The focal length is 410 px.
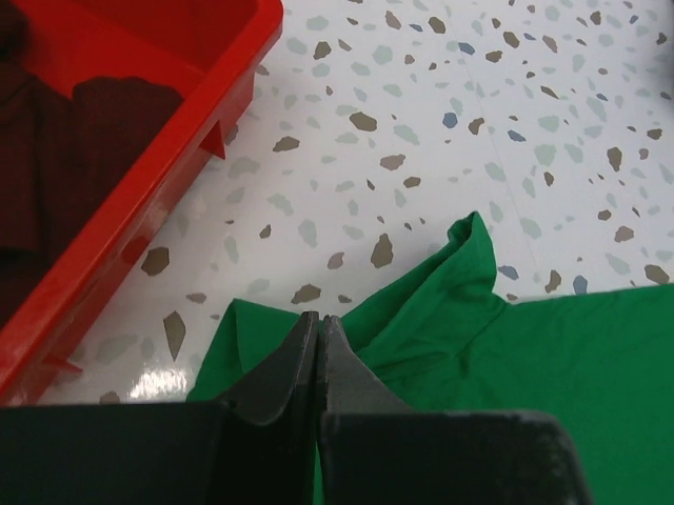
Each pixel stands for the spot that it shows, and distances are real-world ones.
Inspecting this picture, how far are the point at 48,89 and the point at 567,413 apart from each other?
37.0 cm

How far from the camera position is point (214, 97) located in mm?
194

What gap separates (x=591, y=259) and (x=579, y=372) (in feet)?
0.288

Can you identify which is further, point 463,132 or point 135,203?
point 463,132

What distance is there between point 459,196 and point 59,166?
25.4cm

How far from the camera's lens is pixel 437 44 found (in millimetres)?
345

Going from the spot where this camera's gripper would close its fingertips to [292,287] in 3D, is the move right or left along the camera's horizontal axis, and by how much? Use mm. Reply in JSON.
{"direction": "left", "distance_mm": 23}

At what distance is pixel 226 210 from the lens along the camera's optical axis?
26.0cm

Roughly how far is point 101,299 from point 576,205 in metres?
0.331

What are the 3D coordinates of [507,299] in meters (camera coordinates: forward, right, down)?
(0.278, 0.111, 0.029)

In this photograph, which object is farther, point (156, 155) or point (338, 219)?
point (338, 219)

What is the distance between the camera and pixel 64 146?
229mm

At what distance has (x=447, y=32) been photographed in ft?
1.154

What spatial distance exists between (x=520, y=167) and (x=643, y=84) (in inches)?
7.09

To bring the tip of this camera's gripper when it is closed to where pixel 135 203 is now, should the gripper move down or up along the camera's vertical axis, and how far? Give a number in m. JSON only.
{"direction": "up", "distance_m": 0.046}

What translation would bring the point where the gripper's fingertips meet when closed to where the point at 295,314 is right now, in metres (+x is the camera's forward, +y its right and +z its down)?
(0.098, -0.021, 0.010)

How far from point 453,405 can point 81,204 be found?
0.786 feet

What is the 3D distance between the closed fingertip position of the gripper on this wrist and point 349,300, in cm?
10.9

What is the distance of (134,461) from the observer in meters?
0.031

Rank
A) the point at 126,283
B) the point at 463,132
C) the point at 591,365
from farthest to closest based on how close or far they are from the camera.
the point at 463,132, the point at 591,365, the point at 126,283

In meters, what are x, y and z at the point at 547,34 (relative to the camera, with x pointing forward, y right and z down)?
(0.376, 0.188, -0.206)

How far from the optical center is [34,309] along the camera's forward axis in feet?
0.492

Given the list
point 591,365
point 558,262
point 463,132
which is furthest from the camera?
point 463,132

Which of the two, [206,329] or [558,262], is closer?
[206,329]

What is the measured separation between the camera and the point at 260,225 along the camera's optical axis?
0.261 meters

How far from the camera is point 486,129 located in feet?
1.063

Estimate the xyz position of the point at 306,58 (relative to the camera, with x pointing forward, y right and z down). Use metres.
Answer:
(0.313, -0.028, -0.152)
